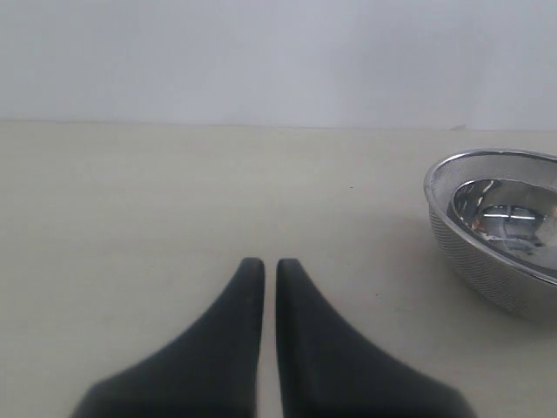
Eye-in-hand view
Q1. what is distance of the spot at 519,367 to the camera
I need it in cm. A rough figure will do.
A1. 32 centimeters

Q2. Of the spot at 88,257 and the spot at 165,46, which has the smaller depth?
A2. the spot at 88,257

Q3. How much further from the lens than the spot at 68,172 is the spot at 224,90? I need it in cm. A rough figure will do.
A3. 11 centimeters

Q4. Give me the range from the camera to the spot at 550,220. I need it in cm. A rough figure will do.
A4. 42 centimeters

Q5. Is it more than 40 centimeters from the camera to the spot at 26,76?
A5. yes

